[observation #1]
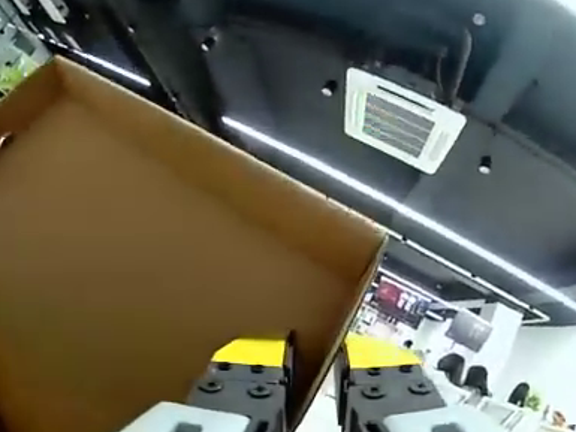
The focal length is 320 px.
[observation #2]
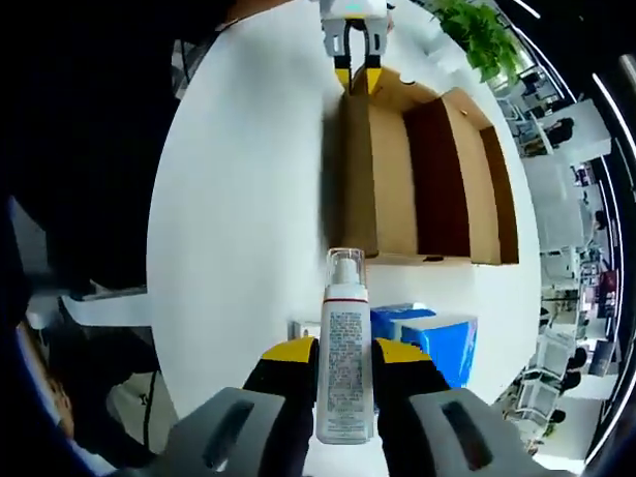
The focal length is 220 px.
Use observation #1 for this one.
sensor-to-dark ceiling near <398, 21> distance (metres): 1.68
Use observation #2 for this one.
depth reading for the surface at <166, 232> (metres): 0.22
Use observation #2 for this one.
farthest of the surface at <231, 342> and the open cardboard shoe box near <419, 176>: open cardboard shoe box near <419, 176>
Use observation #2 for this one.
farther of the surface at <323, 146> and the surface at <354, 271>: surface at <323, 146>
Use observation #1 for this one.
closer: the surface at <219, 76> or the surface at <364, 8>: surface at <364, 8>
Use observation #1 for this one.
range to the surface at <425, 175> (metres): 2.96
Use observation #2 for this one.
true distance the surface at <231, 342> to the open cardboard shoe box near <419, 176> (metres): 0.38
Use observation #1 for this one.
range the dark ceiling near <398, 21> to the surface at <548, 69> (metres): 1.03
